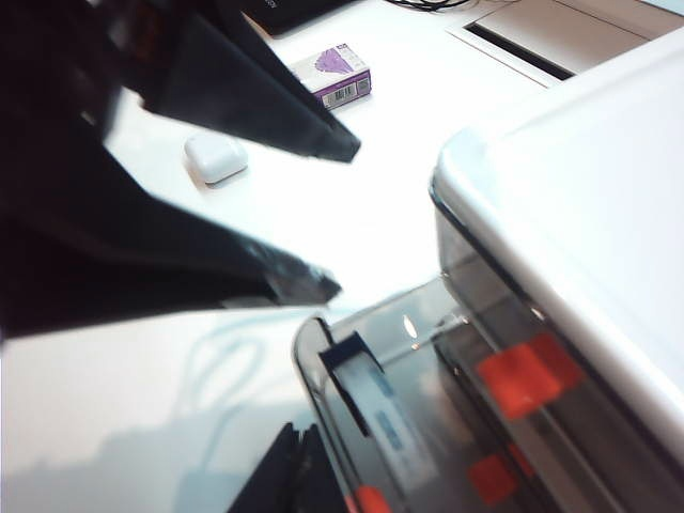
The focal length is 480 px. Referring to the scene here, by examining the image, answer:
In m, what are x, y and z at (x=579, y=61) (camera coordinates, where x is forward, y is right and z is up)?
(0.419, 0.199, 0.166)

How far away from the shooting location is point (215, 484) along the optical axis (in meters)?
0.257

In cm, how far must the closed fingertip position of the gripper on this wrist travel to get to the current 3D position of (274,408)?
19.0

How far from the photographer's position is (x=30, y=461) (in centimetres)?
28.2

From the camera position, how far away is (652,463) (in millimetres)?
112

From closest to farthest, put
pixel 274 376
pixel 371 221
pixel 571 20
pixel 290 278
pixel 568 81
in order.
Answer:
pixel 290 278 → pixel 568 81 → pixel 274 376 → pixel 371 221 → pixel 571 20

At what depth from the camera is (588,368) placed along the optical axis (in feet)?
0.375

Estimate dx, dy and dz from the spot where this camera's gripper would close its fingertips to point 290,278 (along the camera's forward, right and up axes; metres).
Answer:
(0.035, -0.007, 0.031)

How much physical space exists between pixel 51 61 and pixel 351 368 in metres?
0.130

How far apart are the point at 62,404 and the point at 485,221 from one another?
291mm

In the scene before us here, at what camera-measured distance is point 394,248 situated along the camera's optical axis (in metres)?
0.332

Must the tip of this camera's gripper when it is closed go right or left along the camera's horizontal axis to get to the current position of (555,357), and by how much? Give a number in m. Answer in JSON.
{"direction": "right", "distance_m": 0.064}

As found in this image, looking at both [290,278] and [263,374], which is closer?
[290,278]

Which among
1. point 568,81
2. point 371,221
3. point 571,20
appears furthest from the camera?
point 571,20

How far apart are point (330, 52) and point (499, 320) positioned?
361 mm

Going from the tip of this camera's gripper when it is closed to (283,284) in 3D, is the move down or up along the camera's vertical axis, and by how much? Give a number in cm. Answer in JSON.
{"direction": "up", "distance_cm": 2.9}

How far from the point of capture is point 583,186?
134 mm

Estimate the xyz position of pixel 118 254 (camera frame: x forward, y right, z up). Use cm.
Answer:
(10.4, -4.9, 0.0)

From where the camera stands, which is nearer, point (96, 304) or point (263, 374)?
point (96, 304)

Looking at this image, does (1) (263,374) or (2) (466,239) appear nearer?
(2) (466,239)

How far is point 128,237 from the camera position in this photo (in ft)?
0.346

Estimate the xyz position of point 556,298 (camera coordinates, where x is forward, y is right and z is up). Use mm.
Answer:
(115, 49, -10)

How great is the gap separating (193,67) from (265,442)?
19.6 cm

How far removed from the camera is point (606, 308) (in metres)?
0.111

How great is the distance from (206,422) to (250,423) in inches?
1.04

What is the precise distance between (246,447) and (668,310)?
223 millimetres

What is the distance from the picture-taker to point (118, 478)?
0.268 m
